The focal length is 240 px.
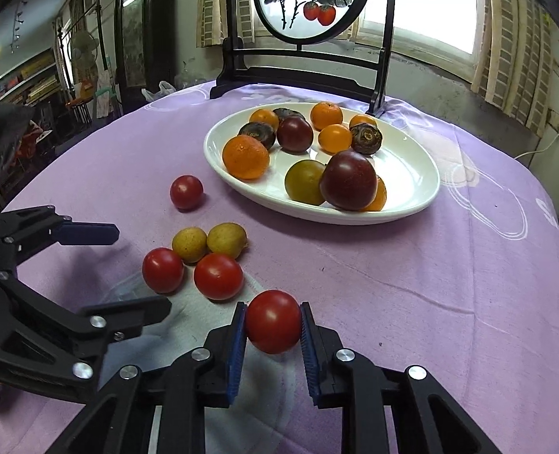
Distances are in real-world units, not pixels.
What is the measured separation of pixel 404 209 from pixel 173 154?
0.881ft

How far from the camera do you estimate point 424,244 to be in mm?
184

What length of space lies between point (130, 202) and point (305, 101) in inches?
14.12

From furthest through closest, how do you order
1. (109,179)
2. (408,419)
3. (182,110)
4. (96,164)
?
(182,110)
(96,164)
(109,179)
(408,419)

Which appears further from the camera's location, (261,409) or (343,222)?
(343,222)

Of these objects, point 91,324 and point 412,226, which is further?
point 412,226

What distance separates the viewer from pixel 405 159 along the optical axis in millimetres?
263

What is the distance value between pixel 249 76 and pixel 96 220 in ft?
1.503

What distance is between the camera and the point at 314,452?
0.083 m

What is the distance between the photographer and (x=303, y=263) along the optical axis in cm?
17.0

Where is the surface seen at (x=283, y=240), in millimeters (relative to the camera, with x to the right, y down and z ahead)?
(3, 11, 184)

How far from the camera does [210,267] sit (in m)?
0.139

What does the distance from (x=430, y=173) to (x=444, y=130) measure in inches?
9.71

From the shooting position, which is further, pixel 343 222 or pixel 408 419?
pixel 343 222

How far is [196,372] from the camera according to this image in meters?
0.063

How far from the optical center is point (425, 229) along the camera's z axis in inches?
7.75

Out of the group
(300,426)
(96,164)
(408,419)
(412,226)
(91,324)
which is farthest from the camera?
(96,164)

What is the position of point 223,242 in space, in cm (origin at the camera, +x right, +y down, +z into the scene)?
(-3.7, 1.0, 15.6)

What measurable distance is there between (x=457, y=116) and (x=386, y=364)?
1.056 metres

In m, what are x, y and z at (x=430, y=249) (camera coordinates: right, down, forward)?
(0.131, 0.017, 0.180)

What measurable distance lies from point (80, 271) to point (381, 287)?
0.813 ft

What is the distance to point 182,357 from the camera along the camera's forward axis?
2.69 inches

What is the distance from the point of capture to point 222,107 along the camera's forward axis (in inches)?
15.46
